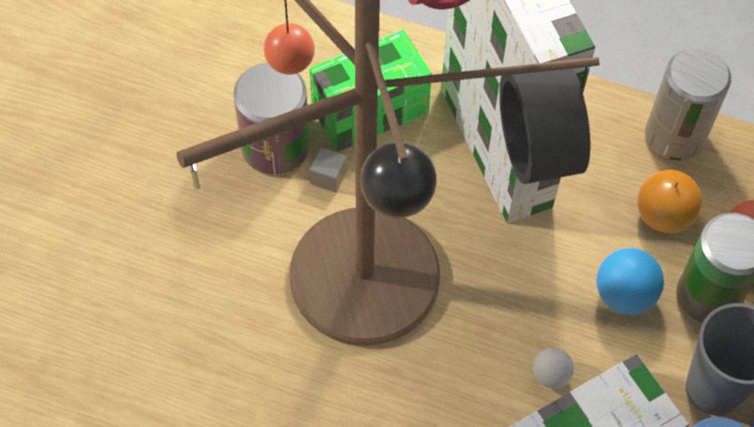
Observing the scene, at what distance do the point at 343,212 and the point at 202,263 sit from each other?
15.5 centimetres

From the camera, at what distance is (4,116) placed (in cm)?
144.6

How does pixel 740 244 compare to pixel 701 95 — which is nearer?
pixel 740 244

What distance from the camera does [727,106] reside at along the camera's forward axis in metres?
2.282

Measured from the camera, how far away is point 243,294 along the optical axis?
1346mm

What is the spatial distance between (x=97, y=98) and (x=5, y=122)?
0.333 ft

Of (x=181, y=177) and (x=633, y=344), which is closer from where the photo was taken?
(x=633, y=344)

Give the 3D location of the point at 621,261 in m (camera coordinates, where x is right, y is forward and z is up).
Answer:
(0.240, 1.299, -0.047)

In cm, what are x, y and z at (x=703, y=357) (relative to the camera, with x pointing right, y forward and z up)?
(29.6, 119.8, -13.0)

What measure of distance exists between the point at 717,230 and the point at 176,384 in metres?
0.542

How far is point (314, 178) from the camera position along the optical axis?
139.4 centimetres

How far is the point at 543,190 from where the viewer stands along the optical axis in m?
1.354

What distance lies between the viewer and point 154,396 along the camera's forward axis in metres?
1.292

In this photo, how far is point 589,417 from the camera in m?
1.248

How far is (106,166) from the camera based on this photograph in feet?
4.647

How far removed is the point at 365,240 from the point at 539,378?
0.215m

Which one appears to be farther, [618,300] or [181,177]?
[181,177]
